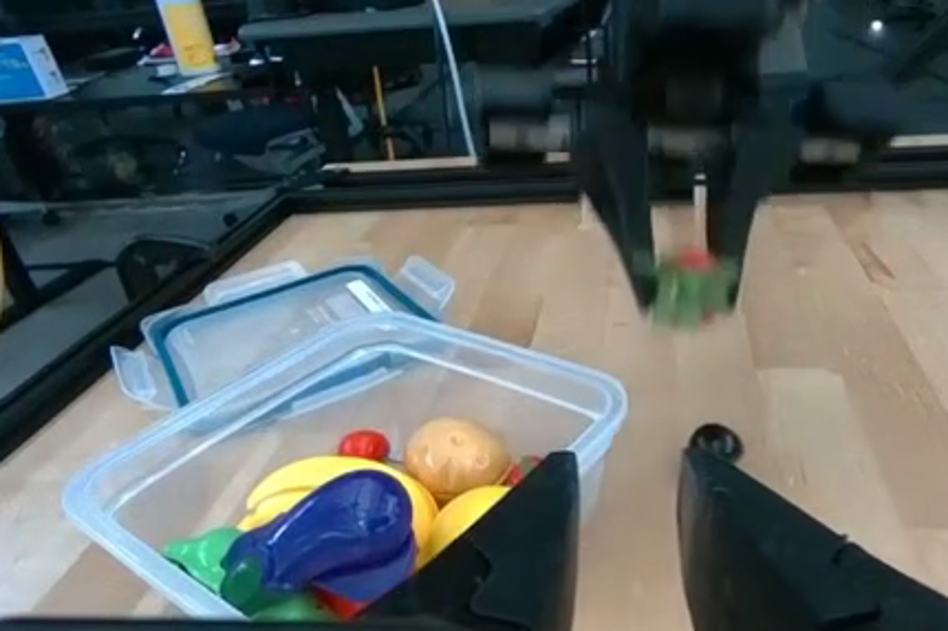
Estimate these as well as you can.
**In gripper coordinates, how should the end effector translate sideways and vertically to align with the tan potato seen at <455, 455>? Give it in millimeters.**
The sideways and vertical offset from the gripper's axis to the tan potato seen at <455, 455> is 61 mm left and 93 mm down.

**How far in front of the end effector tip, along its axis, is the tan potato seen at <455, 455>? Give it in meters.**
0.190 m in the pointing direction.

